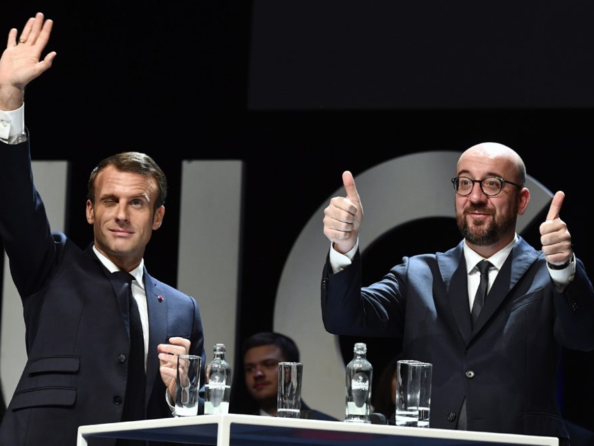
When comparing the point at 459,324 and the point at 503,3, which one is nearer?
the point at 459,324

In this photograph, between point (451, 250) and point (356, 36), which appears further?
point (356, 36)

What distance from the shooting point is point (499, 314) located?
6.89 meters

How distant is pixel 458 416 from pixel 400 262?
5191 millimetres

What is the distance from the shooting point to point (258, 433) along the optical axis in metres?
5.50

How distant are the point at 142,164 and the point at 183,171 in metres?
4.81

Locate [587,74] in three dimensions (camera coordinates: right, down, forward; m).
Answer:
(1.50, -0.77, 11.06)

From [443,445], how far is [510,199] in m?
1.94

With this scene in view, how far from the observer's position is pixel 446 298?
7062 mm

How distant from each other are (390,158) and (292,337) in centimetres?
114

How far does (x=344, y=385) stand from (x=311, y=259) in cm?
72

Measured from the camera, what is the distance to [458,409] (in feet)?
22.0

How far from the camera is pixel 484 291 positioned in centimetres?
703

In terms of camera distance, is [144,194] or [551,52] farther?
[551,52]

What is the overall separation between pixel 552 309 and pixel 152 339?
140 centimetres

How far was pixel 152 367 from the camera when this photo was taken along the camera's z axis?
23.5ft

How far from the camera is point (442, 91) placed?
11.4 metres

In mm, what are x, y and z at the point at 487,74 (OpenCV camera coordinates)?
(1009, -783, 11311)

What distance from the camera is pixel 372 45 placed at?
11620mm

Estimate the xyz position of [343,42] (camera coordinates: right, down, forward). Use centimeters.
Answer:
(26, -99, 1171)

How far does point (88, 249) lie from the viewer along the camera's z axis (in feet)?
24.8
